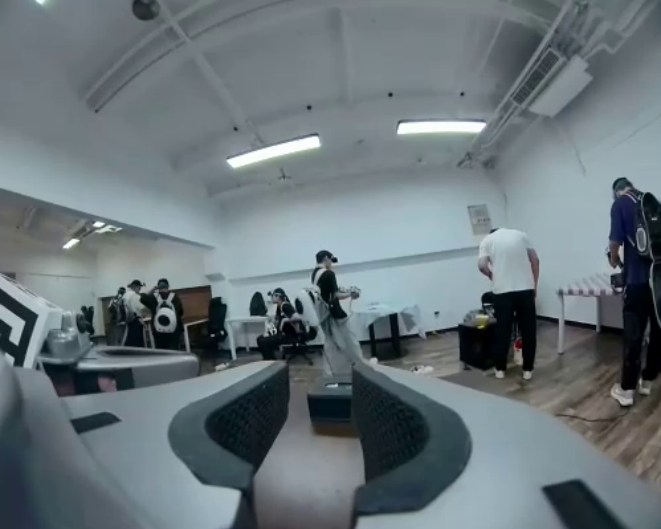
Which one is closer to the lens, the surface at <396, 89> or the surface at <256, 220>, in this image?
surface at <396, 89>
If I drew a straight line from the surface at <285, 350> to the surface at <350, 122>, how long would it be (m)?
3.22
farther from camera: the surface at <372, 243> or the surface at <350, 122>?
surface at <372, 243>
What's the length of the vector from the surface at <256, 220> to the surface at <380, 275> (m)?
2.18
Distance of the surface at <343, 192> relative to the surface at <396, 89> (m)?
1.57
i need the depth for the surface at <343, 192>
(in m)
3.00
is the surface at <380, 275> closer than 4 meters to the camera
Yes.
the camera and the surface at <285, 350> more than 1.2 meters apart?
Yes.
